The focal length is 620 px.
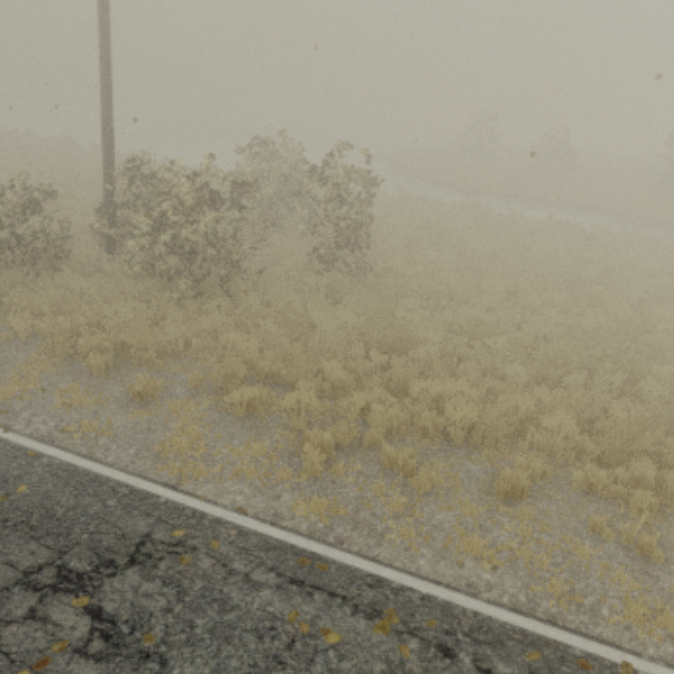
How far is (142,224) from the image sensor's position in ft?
47.4

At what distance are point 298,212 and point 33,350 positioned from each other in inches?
454

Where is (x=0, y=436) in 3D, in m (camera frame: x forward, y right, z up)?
(8.72, -4.58, -1.41)

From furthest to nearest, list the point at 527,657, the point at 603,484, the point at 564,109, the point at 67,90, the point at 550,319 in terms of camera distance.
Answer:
1. the point at 564,109
2. the point at 67,90
3. the point at 550,319
4. the point at 603,484
5. the point at 527,657

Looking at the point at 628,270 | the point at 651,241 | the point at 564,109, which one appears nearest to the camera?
the point at 628,270

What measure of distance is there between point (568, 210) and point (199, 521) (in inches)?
947

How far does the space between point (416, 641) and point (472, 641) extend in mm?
553

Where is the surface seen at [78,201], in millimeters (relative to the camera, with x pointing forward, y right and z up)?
(22625, -8719, 4450)

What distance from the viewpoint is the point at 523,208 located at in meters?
26.9

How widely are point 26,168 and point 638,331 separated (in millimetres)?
23228

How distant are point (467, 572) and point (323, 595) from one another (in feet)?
5.63

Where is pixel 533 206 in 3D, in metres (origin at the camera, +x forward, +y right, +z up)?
(27.30, 8.55, 5.44)

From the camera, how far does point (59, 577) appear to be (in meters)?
6.19

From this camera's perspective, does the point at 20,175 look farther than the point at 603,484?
Yes

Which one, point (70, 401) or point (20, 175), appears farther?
point (20, 175)

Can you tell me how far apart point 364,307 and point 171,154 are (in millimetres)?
25295

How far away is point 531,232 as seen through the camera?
70.9ft

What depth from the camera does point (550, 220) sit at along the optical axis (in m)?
22.3

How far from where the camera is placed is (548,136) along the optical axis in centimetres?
3353

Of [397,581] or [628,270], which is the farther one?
[628,270]

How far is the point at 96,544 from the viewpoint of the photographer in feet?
21.9

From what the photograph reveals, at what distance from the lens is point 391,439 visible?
9.18 metres
